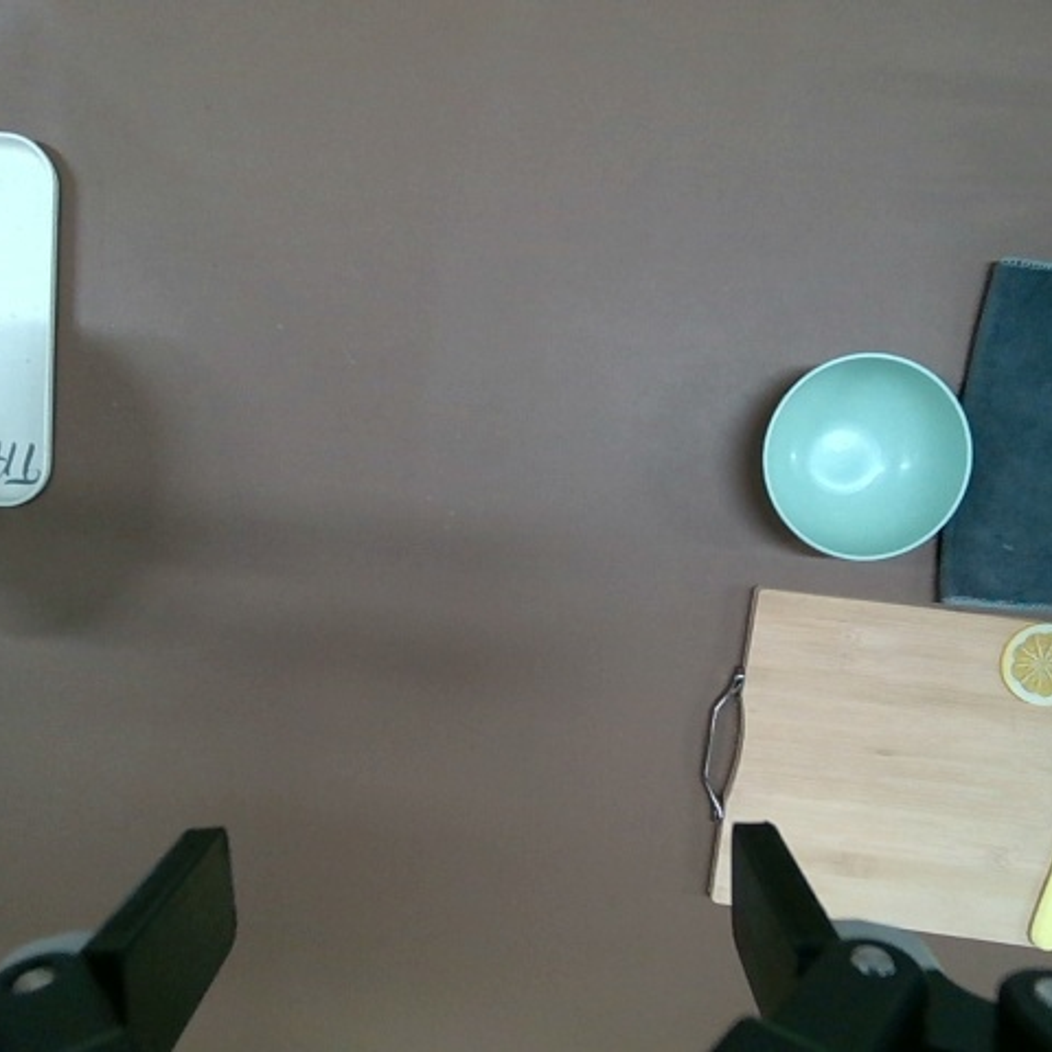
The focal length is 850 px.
If the length of the slice @ [1044, 658] is found by multiplying the length of the mint green bowl @ [868, 443] by some factor, would a factor smaller than 1 be wrong? -> No
If a label said the slice @ [1044, 658] is longer than the mint green bowl @ [868, 443], would the label be inaccurate? -> Yes
